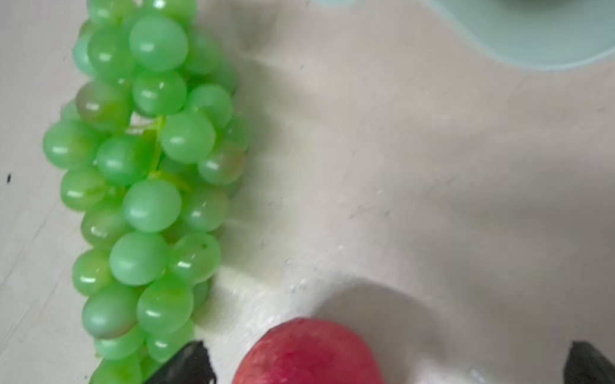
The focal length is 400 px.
Question: Tell me the distance between the green grapes at pixel (x=145, y=158) and the surface at (x=306, y=11).
Answer: Roughly 9.6 cm

Question: For the surface at (x=533, y=136) and the green grapes at pixel (x=145, y=158), which is farther from the camera?
Answer: The green grapes at pixel (x=145, y=158)

Question: Depth of the surface at (x=183, y=112) from the viewer?
Answer: Roughly 16.1 cm

